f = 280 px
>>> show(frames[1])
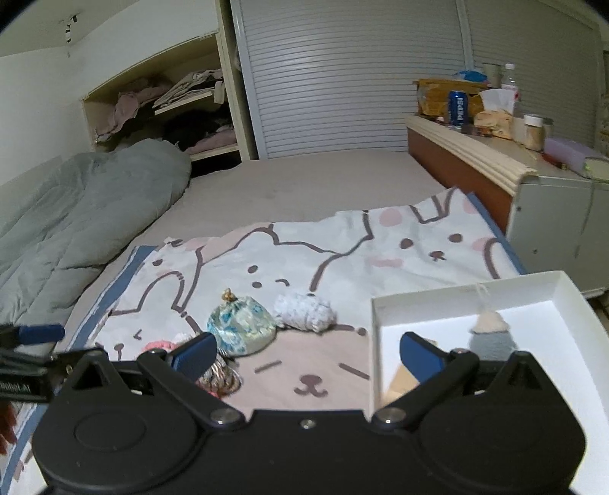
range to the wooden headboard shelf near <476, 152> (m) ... 0.437
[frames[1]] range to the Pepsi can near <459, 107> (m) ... 0.633
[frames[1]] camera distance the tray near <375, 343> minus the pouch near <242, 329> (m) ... -0.060
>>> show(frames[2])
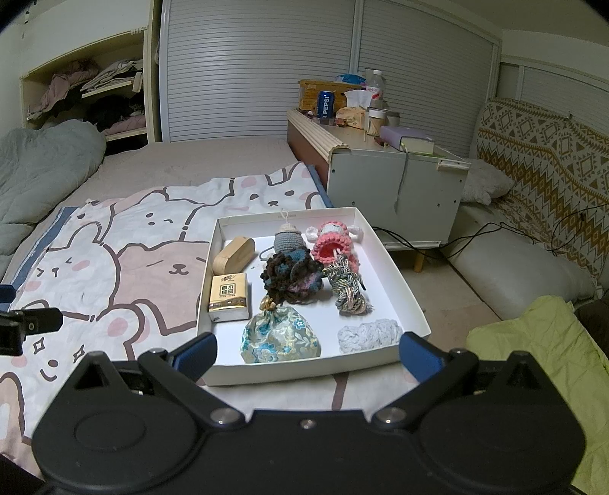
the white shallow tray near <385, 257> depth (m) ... 0.426
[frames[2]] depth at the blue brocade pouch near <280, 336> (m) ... 0.321
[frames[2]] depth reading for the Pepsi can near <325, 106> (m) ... 0.914
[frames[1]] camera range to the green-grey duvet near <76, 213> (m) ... 0.685
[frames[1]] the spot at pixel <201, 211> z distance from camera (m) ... 0.800
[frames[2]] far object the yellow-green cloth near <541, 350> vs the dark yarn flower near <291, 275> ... yellow-green cloth
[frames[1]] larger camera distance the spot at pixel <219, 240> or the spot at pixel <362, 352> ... spot at pixel <219, 240>
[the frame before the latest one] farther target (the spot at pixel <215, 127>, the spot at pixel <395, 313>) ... spot at pixel <215, 127>
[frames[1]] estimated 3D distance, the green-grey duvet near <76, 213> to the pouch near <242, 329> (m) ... 0.806
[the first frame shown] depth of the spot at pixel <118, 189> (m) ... 0.806
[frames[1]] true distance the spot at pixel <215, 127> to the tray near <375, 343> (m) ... 1.269
